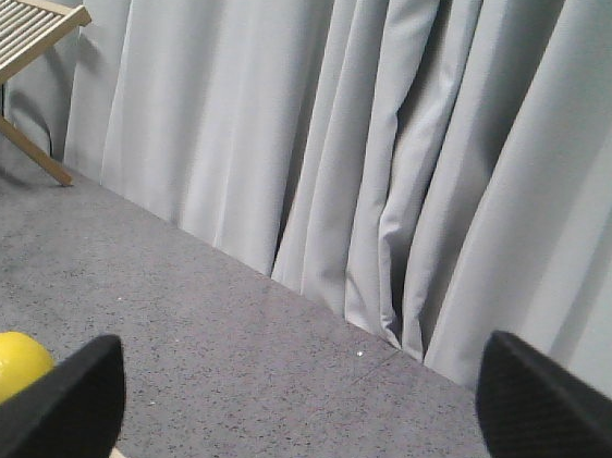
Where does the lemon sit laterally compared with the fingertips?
Lining my fingers up with the lemon takes a sideways move of 18.5 cm left.
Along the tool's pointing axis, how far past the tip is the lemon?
Projected onto the approach axis, the distance from the fingertips to the lemon comes to 18.5 cm.
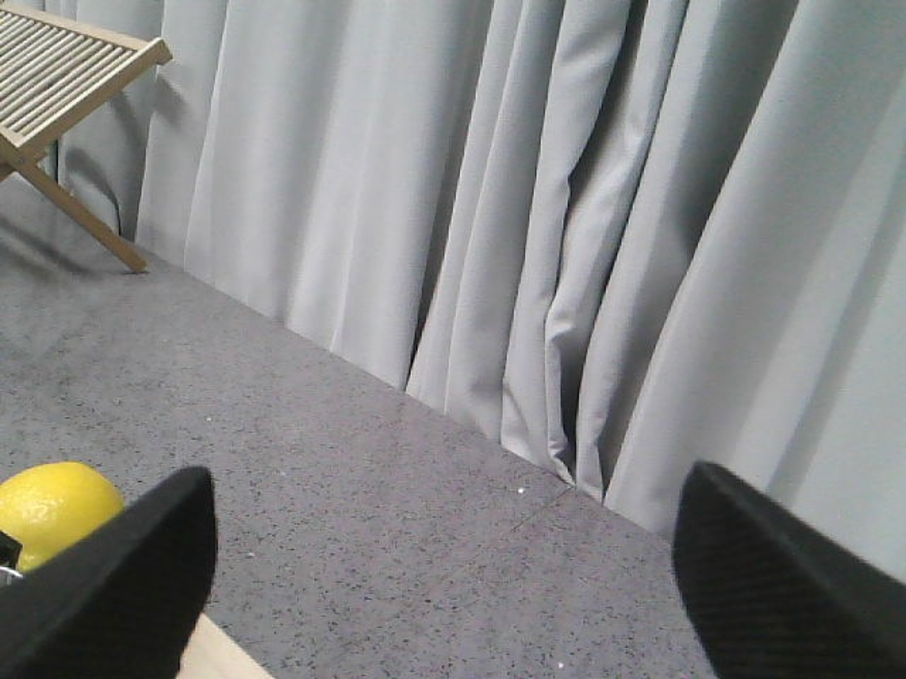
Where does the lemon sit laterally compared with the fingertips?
Lining my fingers up with the lemon takes a sideways move of 18.8 cm left.
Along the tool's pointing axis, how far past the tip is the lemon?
Projected onto the approach axis, the distance from the fingertips to the lemon comes to 18.3 cm.
